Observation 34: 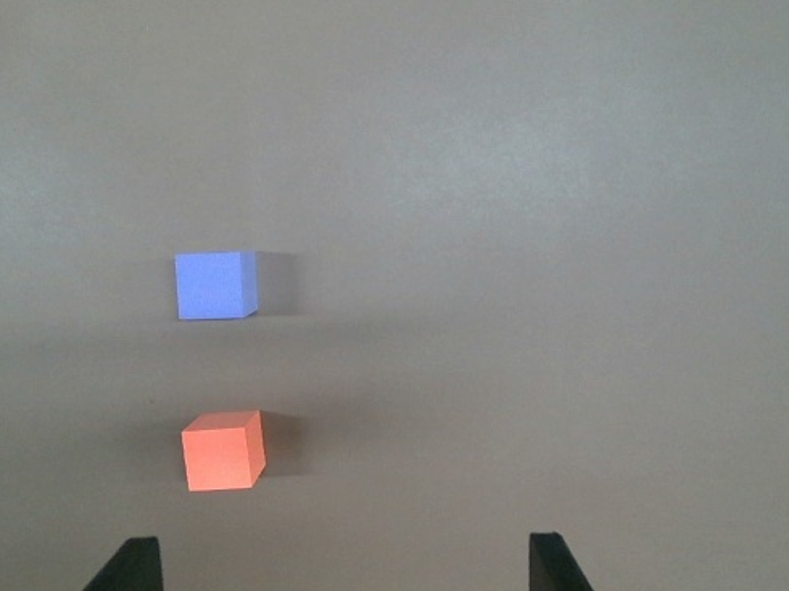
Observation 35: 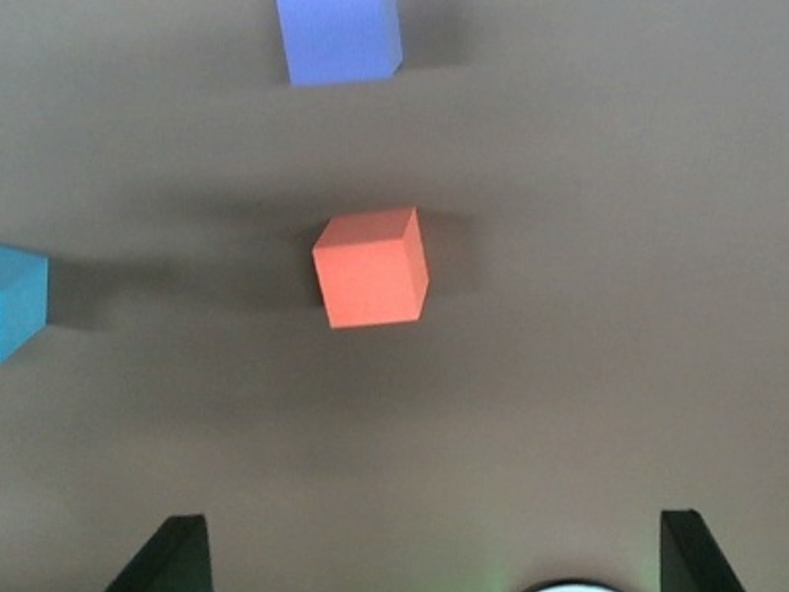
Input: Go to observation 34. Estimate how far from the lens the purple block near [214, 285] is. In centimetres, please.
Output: 56.2 cm.
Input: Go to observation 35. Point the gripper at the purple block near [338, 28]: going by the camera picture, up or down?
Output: Up.
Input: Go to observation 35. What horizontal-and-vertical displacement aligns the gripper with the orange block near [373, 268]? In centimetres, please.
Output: Left: 6.0 cm; up: 0.5 cm.
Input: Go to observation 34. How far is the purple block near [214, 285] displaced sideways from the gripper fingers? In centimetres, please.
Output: Left: 14.1 cm.
